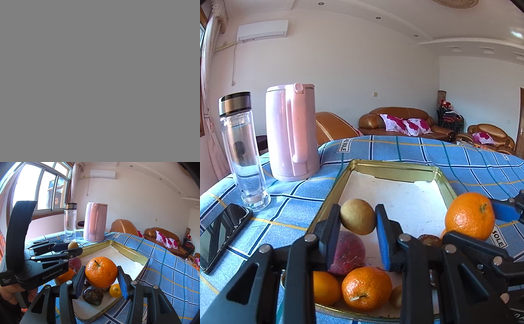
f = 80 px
### The dark wrinkled fruit at (92, 295) — depth?
131 mm

### Find the distance between the small yellow-orange fruit at (115, 290) and the camera.
141 mm

### From where this photo was taken, how far away is the large orange at (101, 273)?
91 mm

### camera to the spot at (65, 257) distance pls
121 mm

